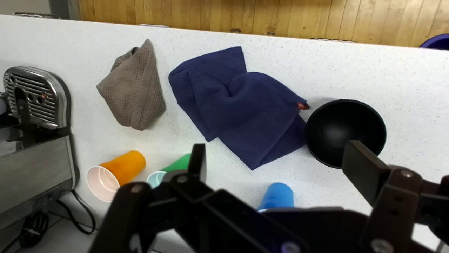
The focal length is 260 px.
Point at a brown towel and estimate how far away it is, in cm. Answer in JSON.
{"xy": [130, 90], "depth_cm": 55.2}
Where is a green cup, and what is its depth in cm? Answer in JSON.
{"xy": [155, 178], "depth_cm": 53.1}
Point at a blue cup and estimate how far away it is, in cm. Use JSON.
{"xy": [278, 197], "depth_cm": 50.1}
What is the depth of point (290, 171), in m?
0.544
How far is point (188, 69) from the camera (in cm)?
50.2
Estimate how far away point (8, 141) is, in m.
0.648
